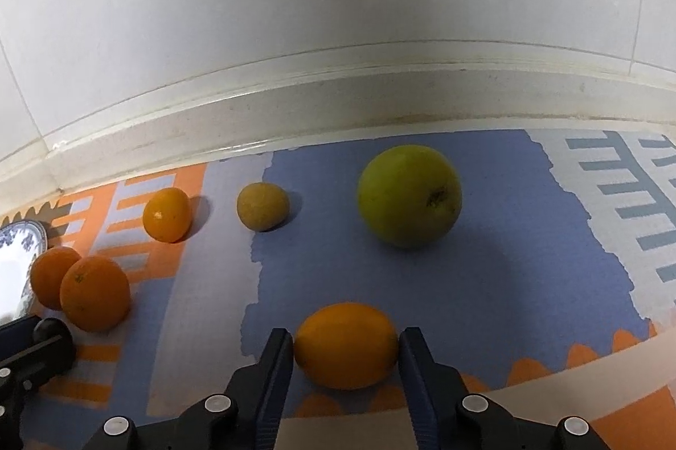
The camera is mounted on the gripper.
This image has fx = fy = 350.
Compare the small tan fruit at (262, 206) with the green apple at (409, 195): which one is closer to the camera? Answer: green apple
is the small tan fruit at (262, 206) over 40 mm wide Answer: no
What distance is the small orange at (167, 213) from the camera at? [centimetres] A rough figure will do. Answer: 18
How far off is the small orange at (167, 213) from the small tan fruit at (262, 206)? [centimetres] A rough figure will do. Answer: 6
